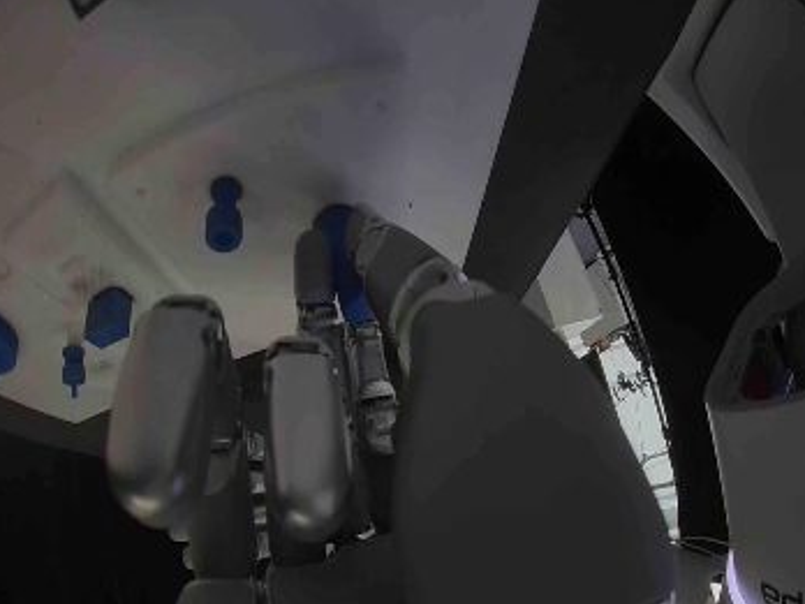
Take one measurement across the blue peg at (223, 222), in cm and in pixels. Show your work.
True size ≈ 2.4 cm
Edge pixels: (223, 177), (223, 253)
Size in the image = 253 - 177 = 76 px
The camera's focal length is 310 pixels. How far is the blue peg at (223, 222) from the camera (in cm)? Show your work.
Distance = focal length × true size / size in the image = 310 × 2.4 / 76 = 9.8 cm
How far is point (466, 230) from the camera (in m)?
0.192
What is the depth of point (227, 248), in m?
0.094
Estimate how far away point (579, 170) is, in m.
0.178
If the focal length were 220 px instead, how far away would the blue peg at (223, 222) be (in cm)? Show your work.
Distance = focal length × true size / size in the image = 220 × 2.4 / 76 = 6.9 cm
